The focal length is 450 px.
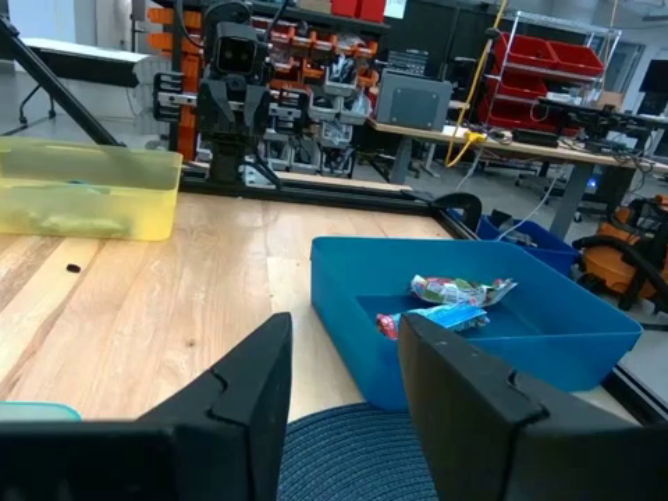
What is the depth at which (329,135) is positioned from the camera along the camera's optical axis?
2316mm

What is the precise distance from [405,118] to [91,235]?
77.09 inches

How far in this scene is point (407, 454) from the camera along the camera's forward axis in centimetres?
30.6

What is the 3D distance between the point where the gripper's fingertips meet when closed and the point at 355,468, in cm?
21.5

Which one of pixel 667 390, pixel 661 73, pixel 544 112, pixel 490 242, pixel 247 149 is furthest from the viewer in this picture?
pixel 661 73

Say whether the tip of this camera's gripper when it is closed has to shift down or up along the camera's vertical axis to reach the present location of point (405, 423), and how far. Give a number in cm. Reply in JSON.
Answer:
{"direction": "down", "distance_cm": 10.8}

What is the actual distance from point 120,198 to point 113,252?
6.7cm

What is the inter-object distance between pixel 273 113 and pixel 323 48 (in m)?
1.856

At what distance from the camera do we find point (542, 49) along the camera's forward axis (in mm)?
3203

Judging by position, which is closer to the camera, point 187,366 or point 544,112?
point 187,366

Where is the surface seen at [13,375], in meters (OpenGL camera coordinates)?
(-0.231, -0.090, -0.306)

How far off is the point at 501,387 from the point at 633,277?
9.552ft

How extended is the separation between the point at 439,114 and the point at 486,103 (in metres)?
1.030

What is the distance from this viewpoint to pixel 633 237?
8.312 ft

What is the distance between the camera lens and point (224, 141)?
26.80 inches

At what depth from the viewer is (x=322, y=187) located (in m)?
0.825

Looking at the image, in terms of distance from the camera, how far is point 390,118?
7.389 ft

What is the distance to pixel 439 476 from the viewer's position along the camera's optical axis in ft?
0.279

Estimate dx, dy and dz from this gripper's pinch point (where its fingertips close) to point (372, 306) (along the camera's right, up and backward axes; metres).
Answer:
(0.037, -0.042, -0.381)

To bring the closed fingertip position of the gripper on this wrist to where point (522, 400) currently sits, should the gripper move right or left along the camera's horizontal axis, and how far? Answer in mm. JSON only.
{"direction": "right", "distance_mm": 24}

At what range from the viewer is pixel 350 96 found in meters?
2.268

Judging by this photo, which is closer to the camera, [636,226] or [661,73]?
[636,226]

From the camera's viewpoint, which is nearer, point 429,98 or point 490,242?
point 490,242

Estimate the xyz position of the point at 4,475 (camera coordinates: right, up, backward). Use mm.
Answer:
(-26, -18, -34)

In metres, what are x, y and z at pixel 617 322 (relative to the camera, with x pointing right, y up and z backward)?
(0.254, -0.065, -0.419)

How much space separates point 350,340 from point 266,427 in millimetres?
300

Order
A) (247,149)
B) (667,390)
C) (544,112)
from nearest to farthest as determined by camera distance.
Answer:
1. (247,149)
2. (667,390)
3. (544,112)
